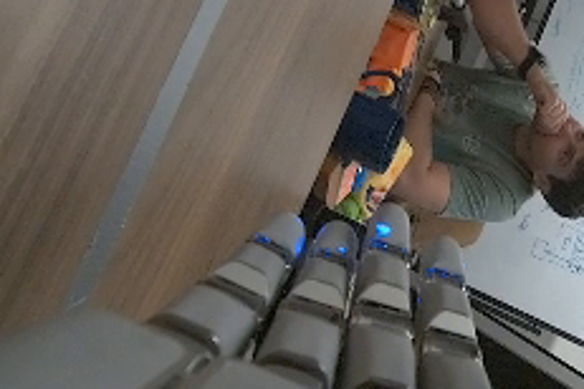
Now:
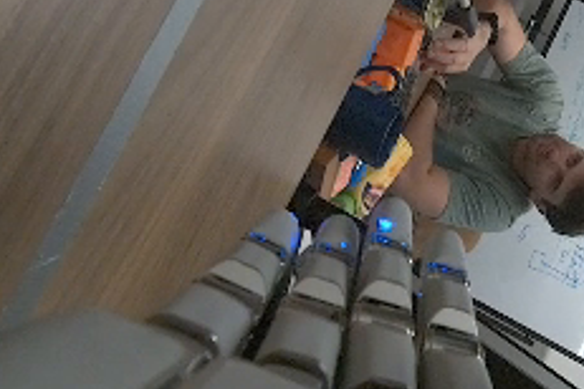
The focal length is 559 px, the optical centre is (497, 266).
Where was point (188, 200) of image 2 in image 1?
[204, 227]
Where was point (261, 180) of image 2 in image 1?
[272, 198]
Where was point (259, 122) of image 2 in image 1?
[268, 142]
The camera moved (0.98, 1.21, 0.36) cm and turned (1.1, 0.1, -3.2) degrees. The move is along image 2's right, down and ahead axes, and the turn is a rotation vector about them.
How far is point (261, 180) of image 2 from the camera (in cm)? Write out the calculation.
In image 1: (272, 198)
Lens distortion: small, but non-square pixels can throw off triangulation
Depth by eye ≈ 44.8 cm
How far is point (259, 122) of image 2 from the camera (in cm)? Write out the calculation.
In image 1: (268, 142)
Lens distortion: small, but non-square pixels can throw off triangulation
Depth by eye ≈ 40.2 cm
